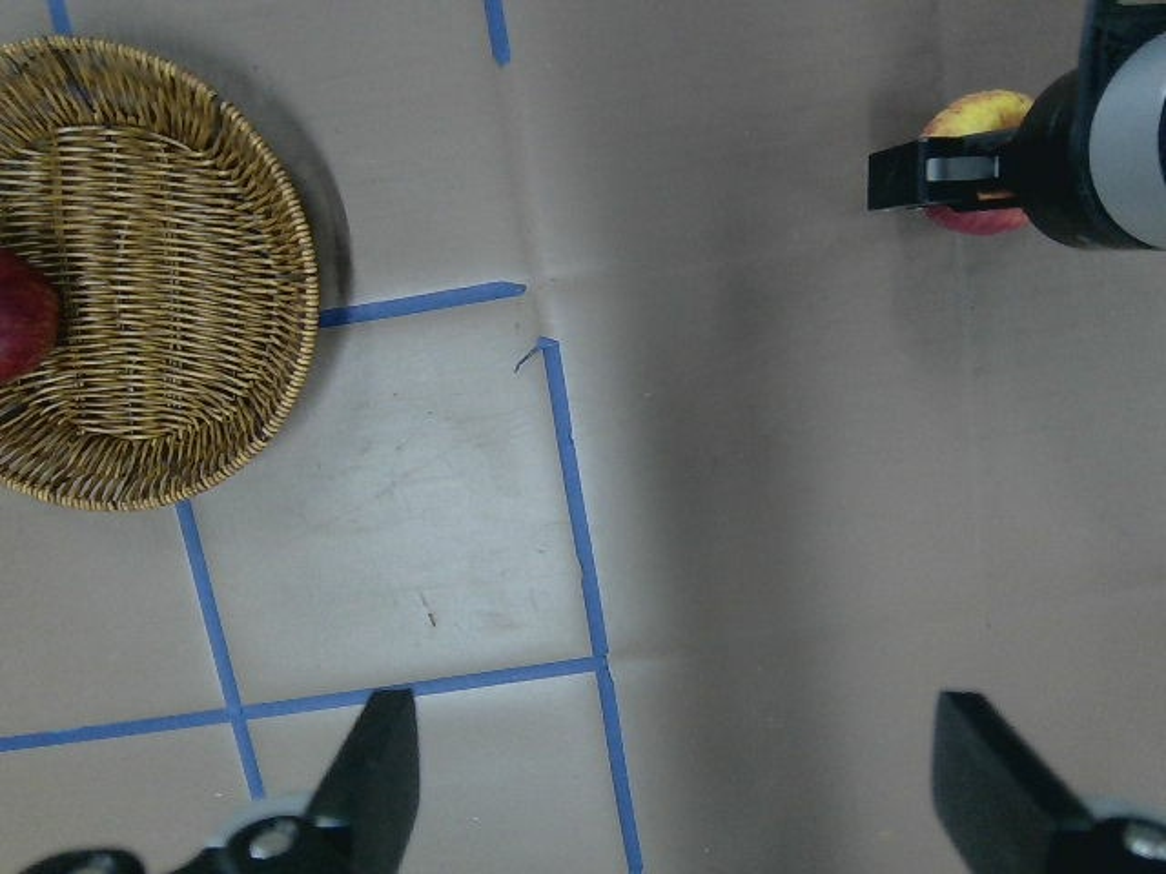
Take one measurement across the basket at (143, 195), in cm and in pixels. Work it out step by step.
Actual size ≈ 23.6 cm
Edge pixels: (159, 59), (159, 505)
Apparent size = 505 - 59 = 446 px
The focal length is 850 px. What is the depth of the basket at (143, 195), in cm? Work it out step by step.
Depth = focal length * actual size / apparent size = 850 * 23.6 / 446 = 45.0 cm
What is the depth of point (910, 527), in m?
0.515
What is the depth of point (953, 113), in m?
0.409
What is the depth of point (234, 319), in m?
0.486
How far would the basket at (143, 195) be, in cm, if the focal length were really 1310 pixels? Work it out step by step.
Depth = focal length * actual size / apparent size = 1310 * 23.6 / 446 = 69.3 cm
